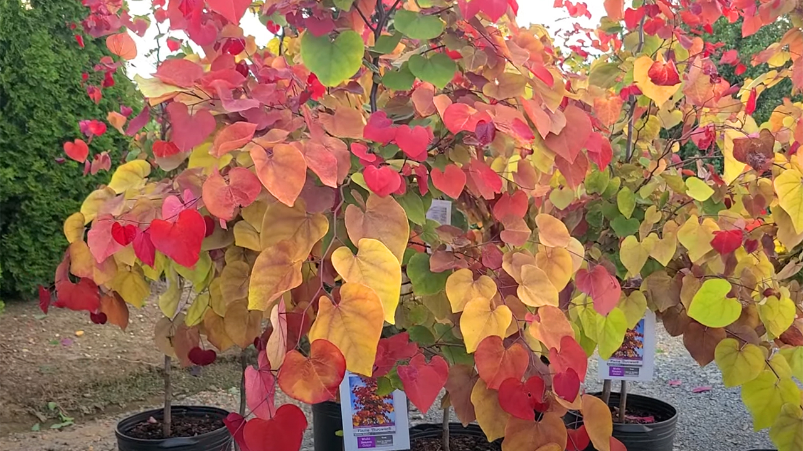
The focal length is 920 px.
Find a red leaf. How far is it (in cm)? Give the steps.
Position in the image: (313, 373)
Endpoints: (283, 391), (342, 356)
Size in the image = √((342 − 283)² + (391 − 356)²) = 69 px
Actual size ≈ 9.0 cm
Distance from the camera = focal length × actual size / size in the image = 920 × 9.0 / 69 = 120.0 cm
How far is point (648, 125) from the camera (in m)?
2.377
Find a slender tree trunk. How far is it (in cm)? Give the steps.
Position in the image: (167, 400)
Endpoints: (166, 437), (168, 356)
Size in the image = √((168 − 166)² + (437 − 356)²) = 81 px
Actual size ≈ 22.1 cm
Distance from the camera = focal length × actual size / size in the image = 920 × 22.1 / 81 = 251.0 cm
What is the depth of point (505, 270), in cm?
156.9
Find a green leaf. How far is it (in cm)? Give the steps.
Position in the image: (332, 56)
Endpoints: (301, 56), (361, 56)
Size in the image = 361 − 301 = 60 px
Actual size ≈ 9.8 cm
Distance from the camera = focal length × actual size / size in the image = 920 × 9.8 / 60 = 150.3 cm
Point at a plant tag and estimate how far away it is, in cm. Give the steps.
Position in the image: (372, 416)
Endpoints: (343, 378), (398, 448)
Size in the image = √((398 − 343)² + (448 − 378)²) = 89 px
Actual size ≈ 17.2 cm
Distance from the camera = focal length × actual size / size in the image = 920 × 17.2 / 89 = 177.8 cm
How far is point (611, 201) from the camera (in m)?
2.196
